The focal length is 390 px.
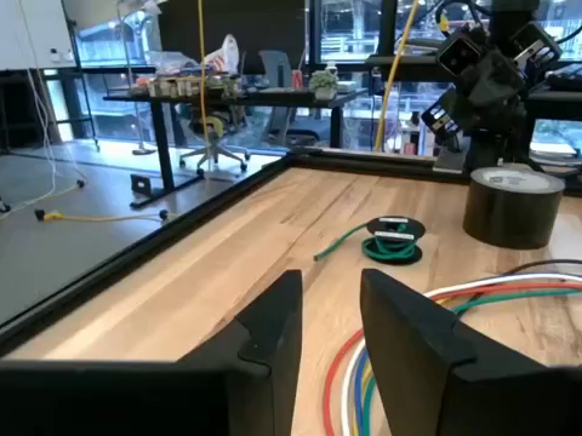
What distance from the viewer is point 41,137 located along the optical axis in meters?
4.469

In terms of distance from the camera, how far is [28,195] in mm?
3189

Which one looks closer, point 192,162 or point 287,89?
point 287,89

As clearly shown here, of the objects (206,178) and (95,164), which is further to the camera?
(95,164)

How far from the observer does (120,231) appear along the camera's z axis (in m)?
2.524

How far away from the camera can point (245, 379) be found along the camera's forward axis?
0.140 feet

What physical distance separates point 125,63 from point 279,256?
450.2 centimetres

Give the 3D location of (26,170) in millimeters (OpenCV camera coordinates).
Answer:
(-2649, -478, 3882)

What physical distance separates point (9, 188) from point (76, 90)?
1.714 metres

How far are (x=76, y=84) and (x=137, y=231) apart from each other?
3.020 m

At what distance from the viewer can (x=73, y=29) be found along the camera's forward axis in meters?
4.356

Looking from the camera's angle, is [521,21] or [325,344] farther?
[521,21]

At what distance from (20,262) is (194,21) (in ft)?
8.915

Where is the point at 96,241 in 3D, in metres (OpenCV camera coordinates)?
(-1.199, 0.146, 2.399)

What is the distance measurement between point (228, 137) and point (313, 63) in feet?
3.506

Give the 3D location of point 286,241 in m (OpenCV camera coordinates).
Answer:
(-0.006, 0.031, 0.515)

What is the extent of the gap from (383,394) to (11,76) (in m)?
5.106

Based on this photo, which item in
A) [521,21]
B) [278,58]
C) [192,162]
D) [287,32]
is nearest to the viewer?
[521,21]

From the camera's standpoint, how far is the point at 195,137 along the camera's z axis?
3864 millimetres

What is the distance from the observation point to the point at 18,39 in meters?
3.795

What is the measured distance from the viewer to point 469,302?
14.73 inches

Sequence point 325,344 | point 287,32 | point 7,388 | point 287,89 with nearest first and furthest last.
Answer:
point 7,388
point 325,344
point 287,89
point 287,32

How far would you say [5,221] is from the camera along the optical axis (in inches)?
107.45
